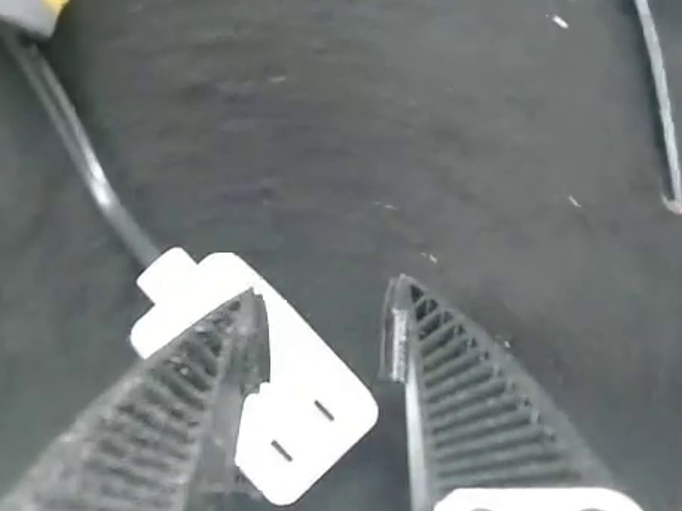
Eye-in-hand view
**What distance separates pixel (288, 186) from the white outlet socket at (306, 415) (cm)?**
5.5 cm.

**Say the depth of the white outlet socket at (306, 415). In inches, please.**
6.4 in.

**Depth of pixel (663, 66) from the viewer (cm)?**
16.9 cm.

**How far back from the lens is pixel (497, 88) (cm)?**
16.7 cm.

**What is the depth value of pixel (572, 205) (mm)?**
167 mm.

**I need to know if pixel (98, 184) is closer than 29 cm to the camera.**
Yep.

